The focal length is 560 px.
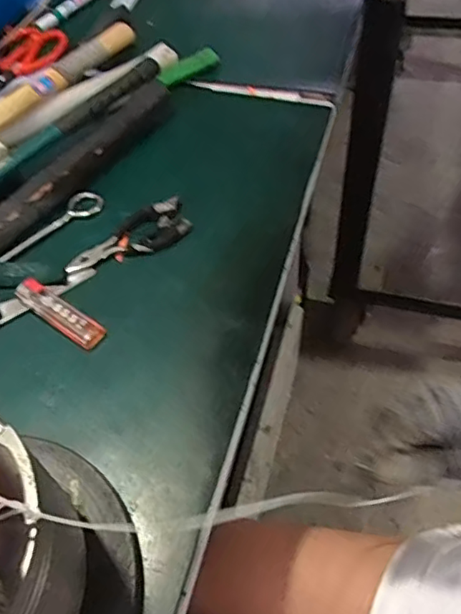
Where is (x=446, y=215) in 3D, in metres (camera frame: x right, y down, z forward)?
(0.552, -0.236, 1.479)

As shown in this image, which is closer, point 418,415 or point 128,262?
point 418,415

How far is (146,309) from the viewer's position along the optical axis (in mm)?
471

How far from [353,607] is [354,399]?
72.4cm

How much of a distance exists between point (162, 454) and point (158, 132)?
347mm

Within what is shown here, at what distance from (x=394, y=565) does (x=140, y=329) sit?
29.6 cm

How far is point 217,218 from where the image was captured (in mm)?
527

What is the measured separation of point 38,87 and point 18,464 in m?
0.47

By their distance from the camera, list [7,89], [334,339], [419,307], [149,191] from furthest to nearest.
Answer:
1. [334,339]
2. [419,307]
3. [7,89]
4. [149,191]

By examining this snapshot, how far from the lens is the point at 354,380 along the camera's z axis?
1.22 metres

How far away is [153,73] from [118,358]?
0.33 metres

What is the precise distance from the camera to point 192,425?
0.41m

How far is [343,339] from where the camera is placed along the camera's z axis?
1248 millimetres

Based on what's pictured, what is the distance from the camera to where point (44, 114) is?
23.74 inches

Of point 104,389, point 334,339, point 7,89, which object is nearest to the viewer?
point 104,389

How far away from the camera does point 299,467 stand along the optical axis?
1.14 metres

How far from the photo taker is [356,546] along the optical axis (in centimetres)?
52.8

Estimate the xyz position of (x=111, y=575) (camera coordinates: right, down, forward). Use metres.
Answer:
(-0.073, 0.164, 0.346)

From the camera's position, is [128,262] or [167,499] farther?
[128,262]

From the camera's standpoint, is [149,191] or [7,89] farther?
[7,89]

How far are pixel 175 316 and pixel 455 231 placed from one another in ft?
4.05

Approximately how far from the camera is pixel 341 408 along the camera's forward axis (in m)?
1.20

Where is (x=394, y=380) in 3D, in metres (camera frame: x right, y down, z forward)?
(0.344, 0.154, 1.214)
